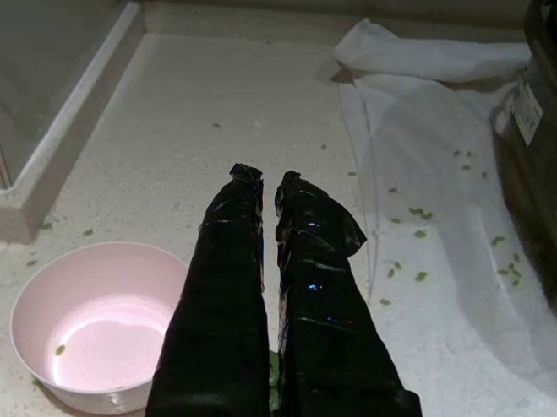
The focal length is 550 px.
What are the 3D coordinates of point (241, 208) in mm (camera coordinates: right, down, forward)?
(-9, 0, 123)

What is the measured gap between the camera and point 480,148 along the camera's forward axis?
563mm

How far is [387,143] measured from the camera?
56.3 cm

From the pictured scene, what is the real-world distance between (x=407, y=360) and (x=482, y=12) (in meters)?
0.515

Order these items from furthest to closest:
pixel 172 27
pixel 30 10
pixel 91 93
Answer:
1. pixel 172 27
2. pixel 91 93
3. pixel 30 10

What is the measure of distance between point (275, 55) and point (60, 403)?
501 millimetres

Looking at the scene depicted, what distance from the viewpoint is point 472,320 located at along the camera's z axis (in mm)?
402

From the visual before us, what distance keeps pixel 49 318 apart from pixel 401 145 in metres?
0.366

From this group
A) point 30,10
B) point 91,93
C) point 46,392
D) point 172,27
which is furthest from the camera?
point 172,27

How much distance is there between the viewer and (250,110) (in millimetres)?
599

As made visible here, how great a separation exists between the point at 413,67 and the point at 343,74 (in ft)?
0.251

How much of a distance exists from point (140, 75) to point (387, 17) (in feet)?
1.042

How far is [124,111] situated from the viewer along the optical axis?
0.581m

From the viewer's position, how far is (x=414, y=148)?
55.9 cm

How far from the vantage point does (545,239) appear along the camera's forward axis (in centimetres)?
46.8

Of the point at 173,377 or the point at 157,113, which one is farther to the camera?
the point at 157,113

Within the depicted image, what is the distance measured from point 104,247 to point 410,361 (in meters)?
0.216

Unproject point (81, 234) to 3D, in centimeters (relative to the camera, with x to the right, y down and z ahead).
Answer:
(-15.8, 2.0, 43.0)

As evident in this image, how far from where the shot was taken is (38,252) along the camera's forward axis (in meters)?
0.409

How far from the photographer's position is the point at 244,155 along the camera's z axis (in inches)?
21.09

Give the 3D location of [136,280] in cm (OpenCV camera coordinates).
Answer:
(-9.8, 4.9, 37.2)

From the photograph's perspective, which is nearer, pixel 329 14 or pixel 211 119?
pixel 211 119
